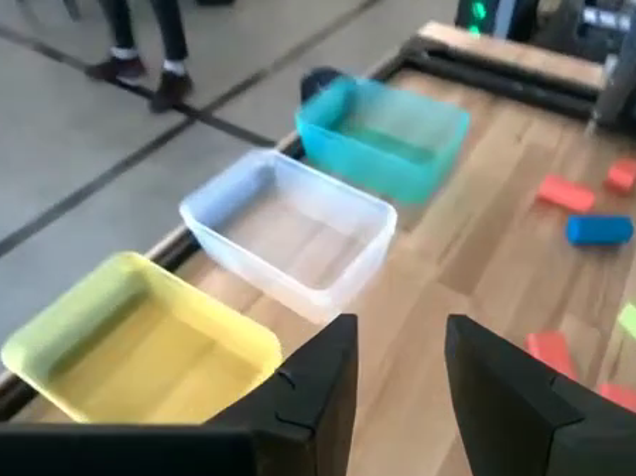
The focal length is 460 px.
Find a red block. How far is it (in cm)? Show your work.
Pixel: (560, 191)
Edge pixels: (542, 185), (592, 203)
Size in pixels = √((592 − 542)² + (203 − 185)²) = 53 px
True size ≈ 5.9 cm
Distance = focal length × true size ÷ size in pixels = 460 × 5.9 ÷ 53 = 51.2 cm
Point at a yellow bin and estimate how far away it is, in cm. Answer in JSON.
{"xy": [140, 353], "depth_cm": 40.9}
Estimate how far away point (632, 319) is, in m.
0.420
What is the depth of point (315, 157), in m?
0.571
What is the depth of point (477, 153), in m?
0.605
